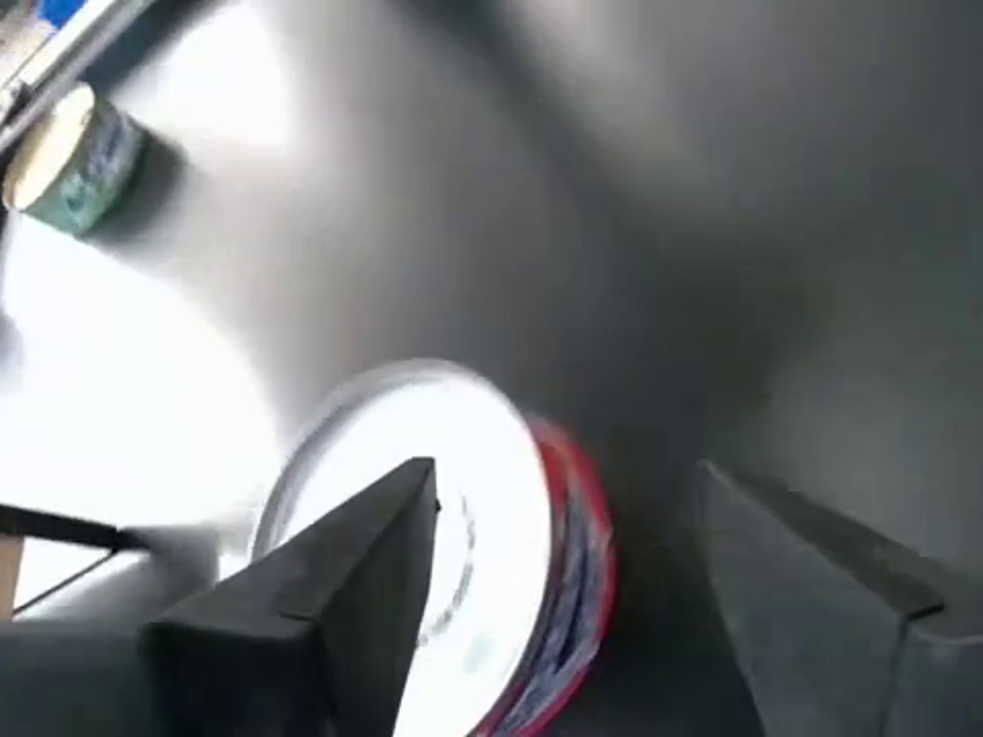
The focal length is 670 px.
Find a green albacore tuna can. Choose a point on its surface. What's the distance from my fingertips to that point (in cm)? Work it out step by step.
Where the fingertips would meet: pixel (576, 490), depth ≈ 11.0 cm
Green albacore tuna can: pixel (80, 152), depth ≈ 37.4 cm
Forward = object depth − fingertip depth = 37.4 − 11.0 = 26.4 cm
Right of the fingertips ≈ -25.8 cm
Down from the fingertips ≈ -14.6 cm
Total distance = √(forward² + right² + down²) = √(26.4² + (-25.8)² + (-14.6)²) = 39.7 cm
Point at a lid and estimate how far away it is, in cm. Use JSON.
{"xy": [416, 408], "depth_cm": 14.1}
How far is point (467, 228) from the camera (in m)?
0.219
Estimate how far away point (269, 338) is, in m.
0.256
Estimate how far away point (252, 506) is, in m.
0.224
